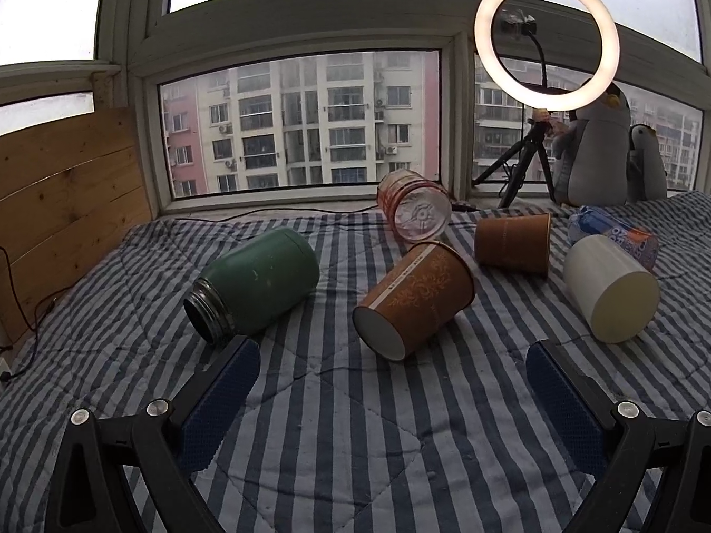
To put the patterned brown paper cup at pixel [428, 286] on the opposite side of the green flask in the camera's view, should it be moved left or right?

left

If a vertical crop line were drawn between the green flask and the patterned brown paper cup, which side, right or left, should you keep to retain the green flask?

left

